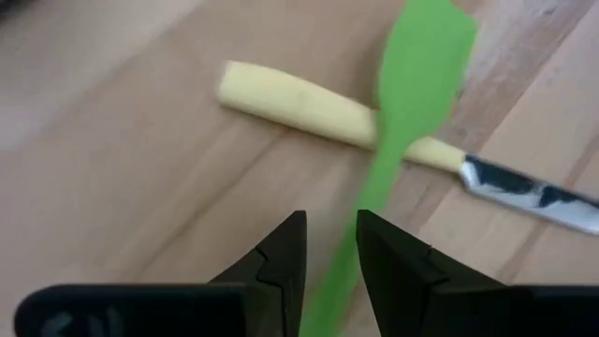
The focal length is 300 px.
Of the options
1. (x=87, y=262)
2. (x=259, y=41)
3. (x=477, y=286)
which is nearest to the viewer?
(x=477, y=286)

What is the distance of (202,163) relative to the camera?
10.8cm

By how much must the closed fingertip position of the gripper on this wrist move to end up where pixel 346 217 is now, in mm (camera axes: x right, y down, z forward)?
(7, 0, 4)

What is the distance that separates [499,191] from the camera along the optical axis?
12.2 centimetres

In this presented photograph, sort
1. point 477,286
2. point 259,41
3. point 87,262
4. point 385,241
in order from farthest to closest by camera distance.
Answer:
point 259,41 → point 87,262 → point 385,241 → point 477,286

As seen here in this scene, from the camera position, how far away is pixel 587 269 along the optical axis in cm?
12.5

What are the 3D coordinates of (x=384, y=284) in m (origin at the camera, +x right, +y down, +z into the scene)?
(0.022, 0.030, 0.078)

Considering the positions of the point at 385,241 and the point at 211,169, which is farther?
the point at 211,169

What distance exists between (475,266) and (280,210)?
81mm

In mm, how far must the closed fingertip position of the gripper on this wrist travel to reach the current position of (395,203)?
28

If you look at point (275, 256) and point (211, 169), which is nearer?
point (275, 256)

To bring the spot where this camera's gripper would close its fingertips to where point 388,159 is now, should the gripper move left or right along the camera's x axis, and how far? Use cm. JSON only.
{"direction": "right", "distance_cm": 2.2}

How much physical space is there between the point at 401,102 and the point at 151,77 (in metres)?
0.093

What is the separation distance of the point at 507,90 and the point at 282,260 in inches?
5.12

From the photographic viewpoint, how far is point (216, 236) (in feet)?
0.344

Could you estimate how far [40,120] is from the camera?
0.102 meters

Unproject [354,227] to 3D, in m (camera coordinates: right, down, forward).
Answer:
(0.020, 0.022, 0.112)

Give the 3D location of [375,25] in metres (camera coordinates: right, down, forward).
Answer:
(0.032, -0.061, 0.128)

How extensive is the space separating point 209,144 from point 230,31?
0.046 meters

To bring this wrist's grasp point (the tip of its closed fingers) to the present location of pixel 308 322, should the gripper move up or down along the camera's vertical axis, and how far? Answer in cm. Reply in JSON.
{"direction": "down", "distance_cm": 3.5}

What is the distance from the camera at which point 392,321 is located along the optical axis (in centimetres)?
7.4

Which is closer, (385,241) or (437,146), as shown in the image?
(385,241)

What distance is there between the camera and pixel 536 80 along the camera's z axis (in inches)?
5.37

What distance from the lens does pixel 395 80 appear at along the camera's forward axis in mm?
111

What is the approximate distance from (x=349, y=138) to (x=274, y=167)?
30 mm

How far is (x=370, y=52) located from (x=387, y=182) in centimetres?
5.5

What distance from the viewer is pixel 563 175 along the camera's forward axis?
131 mm
